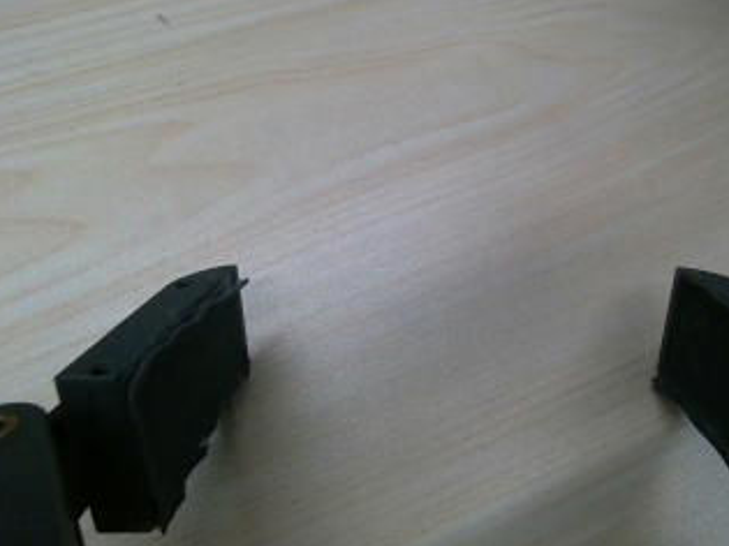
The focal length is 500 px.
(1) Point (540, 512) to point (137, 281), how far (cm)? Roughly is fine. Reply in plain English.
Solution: Estimated: 10 cm.
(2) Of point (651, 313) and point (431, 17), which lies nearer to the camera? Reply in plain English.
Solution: The nearer one is point (651, 313).
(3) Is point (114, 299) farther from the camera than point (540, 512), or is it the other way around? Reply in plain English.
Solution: Looks like point (114, 299).
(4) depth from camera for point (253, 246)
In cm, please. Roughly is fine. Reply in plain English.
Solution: Estimated at 12 cm.
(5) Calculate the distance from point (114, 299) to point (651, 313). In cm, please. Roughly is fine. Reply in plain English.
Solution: Approximately 12 cm.
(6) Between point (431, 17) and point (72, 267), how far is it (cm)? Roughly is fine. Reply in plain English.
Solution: Around 12 cm, point to point.
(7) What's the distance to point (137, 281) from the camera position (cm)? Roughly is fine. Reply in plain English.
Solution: Maybe 12 cm.
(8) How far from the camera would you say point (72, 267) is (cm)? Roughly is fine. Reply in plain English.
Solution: Maybe 12 cm.
